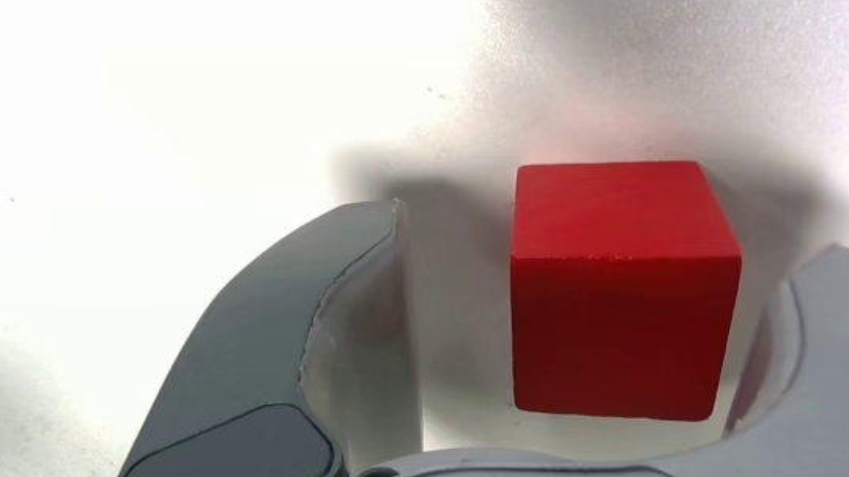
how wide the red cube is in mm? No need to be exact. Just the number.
39
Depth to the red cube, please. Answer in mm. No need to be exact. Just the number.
111
